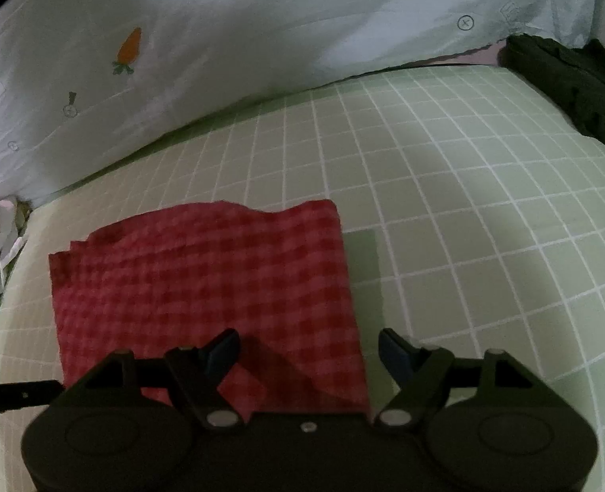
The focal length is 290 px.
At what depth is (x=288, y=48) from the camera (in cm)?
32.0

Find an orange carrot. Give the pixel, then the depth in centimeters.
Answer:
[129, 48], 26.1 centimeters

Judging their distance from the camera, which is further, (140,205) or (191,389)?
(140,205)

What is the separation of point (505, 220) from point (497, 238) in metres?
0.021

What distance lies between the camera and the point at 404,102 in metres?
0.316

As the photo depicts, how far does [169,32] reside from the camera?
259 mm

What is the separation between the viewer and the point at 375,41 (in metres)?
0.319

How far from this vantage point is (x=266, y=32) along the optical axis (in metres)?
0.292

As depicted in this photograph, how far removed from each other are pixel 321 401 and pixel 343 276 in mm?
74

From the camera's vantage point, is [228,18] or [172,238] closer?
[172,238]

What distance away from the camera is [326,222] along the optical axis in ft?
0.591

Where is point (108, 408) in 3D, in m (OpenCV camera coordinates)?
(-0.045, 0.036, 0.049)

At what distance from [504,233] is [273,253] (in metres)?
0.169

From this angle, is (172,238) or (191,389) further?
(172,238)

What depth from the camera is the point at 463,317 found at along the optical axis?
0.511 feet

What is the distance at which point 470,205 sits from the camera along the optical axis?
0.665ft

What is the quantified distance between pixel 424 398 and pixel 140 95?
44.3 centimetres

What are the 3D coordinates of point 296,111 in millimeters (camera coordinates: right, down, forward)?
(-8, -177, 360)

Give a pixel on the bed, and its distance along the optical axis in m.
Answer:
[464, 223], 0.195 m
